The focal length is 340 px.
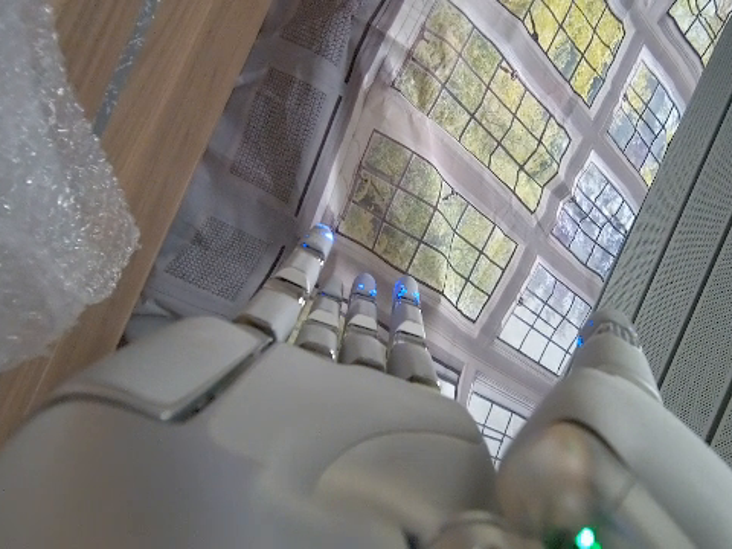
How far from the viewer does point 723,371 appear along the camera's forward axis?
97.0 cm

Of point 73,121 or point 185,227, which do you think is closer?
point 73,121

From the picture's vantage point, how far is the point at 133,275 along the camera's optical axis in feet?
1.65

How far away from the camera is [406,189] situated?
54.0 cm

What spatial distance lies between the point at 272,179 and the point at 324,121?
0.390ft

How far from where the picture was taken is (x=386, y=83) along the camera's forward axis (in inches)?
20.88

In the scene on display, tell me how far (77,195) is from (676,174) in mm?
1886

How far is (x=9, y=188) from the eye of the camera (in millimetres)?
215

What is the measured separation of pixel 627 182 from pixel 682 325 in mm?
814

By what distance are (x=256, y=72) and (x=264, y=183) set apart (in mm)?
155

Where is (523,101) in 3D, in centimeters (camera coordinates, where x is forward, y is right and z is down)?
(59.0, 28.6, -28.7)

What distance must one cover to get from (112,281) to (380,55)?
1.491ft

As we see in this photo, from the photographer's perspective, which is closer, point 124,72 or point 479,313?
point 124,72

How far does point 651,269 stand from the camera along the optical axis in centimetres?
131.1

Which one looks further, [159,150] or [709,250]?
[709,250]

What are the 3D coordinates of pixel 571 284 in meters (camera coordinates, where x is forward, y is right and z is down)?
(0.689, 0.446, 0.020)

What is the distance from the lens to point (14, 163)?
0.704 ft

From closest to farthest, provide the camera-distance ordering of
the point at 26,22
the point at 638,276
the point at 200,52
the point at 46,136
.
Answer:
the point at 26,22 < the point at 46,136 < the point at 200,52 < the point at 638,276

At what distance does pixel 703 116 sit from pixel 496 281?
1.51 meters

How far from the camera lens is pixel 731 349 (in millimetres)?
974

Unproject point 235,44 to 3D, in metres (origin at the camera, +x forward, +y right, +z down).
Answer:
(0.494, -0.174, -0.289)

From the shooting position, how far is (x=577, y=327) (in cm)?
71.4

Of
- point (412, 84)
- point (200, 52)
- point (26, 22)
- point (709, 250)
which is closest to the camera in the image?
point (26, 22)
